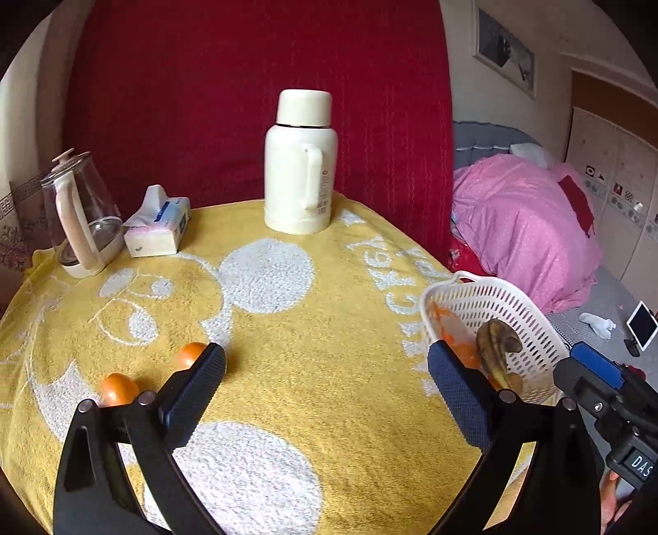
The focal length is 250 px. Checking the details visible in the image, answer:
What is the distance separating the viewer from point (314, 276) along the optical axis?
341 mm

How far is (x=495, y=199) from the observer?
3.327 feet

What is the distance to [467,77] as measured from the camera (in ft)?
3.645

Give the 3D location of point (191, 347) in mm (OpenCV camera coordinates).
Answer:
(-120, 67, 196)

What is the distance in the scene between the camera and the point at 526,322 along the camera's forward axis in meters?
0.231

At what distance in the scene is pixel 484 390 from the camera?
0.069m

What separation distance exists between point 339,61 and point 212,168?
0.649 m

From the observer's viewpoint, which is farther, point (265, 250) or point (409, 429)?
point (265, 250)

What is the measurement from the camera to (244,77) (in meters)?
0.667

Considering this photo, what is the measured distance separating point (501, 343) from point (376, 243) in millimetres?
285

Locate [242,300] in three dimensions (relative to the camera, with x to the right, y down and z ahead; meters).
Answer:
(-0.102, 0.035, 0.295)

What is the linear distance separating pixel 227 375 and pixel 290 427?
0.257 feet

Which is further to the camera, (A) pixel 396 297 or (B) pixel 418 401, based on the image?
(A) pixel 396 297

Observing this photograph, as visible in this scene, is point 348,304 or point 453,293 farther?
point 348,304

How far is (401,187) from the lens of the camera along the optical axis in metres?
1.011

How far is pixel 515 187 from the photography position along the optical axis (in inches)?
38.62

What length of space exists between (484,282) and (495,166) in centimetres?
138.9

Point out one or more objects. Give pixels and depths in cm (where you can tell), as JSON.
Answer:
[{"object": "glass kettle", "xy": [82, 214]}, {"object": "white thermos", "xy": [302, 164], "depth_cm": 35.8}, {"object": "tissue pack", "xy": [158, 224], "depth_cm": 32.9}]
